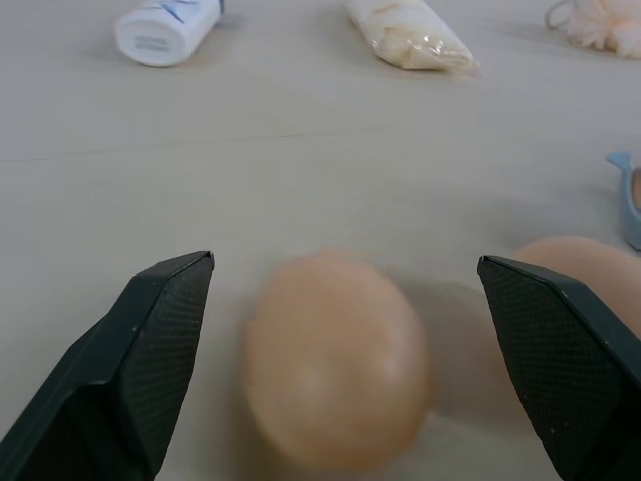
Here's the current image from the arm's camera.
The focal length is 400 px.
Measured in 3D, the distance from point (x=623, y=205) to the smooth tan oval egg located at (x=335, y=374) is 127mm.
Measured in 3D, the distance from point (x=603, y=17) to point (x=180, y=25) is 382mm.
Measured in 3D, the distance from point (x=366, y=441) to point (x=136, y=32) is 273mm.
Measured in 3D, the distance from point (x=119, y=328) to point (x=499, y=264) is 81mm.
Comparing how far point (x=623, y=205) and point (x=499, y=264) are from the camera, the farther is point (x=623, y=205).
Depth-wise, of the smooth tan oval egg located at (x=335, y=374) and point (x=180, y=25), the nearer is the smooth tan oval egg located at (x=335, y=374).
Between point (x=136, y=32) and point (x=366, y=441), the lens is nearest to point (x=366, y=441).
